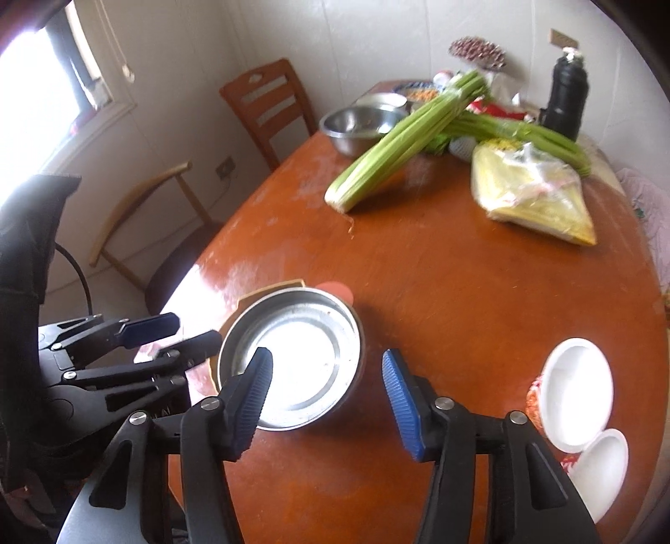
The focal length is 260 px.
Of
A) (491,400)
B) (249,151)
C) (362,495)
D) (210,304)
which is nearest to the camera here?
(362,495)

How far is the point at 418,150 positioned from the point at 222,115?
1025 millimetres

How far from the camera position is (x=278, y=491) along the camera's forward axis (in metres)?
0.185

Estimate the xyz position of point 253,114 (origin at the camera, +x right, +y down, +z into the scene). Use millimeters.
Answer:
(-290, -648, 789)

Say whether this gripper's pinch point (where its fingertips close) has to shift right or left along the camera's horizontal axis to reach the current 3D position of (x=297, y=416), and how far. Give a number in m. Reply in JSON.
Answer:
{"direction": "left", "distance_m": 0.028}

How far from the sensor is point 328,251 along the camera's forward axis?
32.2cm

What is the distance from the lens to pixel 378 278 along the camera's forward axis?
289 millimetres

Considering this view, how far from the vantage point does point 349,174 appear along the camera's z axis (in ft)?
1.075

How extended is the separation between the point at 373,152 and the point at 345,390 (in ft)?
0.973

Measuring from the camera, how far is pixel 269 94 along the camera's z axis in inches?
32.23

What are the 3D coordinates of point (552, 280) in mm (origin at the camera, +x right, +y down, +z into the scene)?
(284, -7, 240)

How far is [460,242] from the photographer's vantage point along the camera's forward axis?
0.967 ft

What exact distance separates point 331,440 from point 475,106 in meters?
0.593

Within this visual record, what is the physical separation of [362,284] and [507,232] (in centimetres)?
22.0

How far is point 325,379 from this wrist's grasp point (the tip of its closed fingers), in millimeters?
89

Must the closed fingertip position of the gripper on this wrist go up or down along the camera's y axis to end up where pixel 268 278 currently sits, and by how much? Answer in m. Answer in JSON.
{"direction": "up", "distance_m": 0.046}

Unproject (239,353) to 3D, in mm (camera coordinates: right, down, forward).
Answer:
(-91, 68, 243)

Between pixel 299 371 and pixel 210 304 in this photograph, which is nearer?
pixel 299 371

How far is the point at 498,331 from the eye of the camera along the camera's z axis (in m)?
0.228

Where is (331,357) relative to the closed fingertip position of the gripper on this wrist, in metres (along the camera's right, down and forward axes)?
(-0.001, 0.025, 0.088)

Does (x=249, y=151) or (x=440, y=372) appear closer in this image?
(x=440, y=372)

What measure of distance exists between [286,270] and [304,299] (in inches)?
3.10

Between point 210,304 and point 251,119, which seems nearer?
point 210,304

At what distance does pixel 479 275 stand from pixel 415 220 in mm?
113

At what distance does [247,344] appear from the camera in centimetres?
24.9

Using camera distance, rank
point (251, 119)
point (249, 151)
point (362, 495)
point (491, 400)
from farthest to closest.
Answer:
point (249, 151) > point (251, 119) > point (491, 400) > point (362, 495)

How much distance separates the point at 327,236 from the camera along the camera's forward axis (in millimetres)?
336
